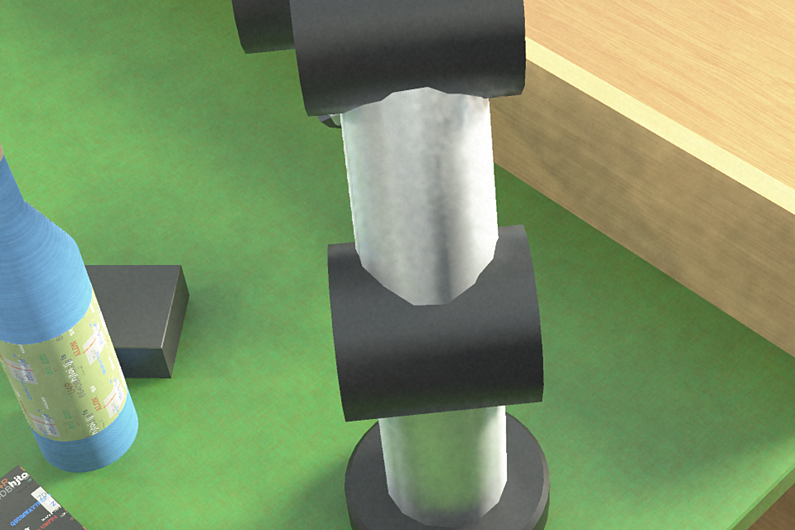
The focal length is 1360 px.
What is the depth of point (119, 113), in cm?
129.7
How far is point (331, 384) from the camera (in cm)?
105.6
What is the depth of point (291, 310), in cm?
111.1
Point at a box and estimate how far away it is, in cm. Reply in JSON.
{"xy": [142, 315], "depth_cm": 106.8}
